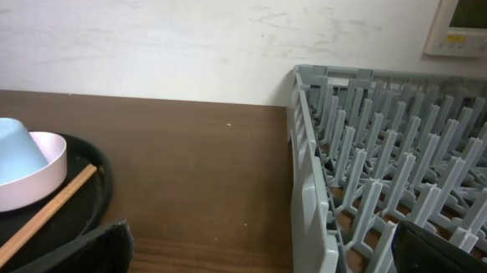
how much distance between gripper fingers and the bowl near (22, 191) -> 33.2 centimetres
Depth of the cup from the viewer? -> 30.0 centimetres
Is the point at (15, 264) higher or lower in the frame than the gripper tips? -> Lower
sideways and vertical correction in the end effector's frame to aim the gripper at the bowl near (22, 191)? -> Left by 26.3 centimetres, then down by 11.1 centimetres
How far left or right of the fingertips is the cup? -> Left by 26.9 centimetres
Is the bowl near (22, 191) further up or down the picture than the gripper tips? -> Up
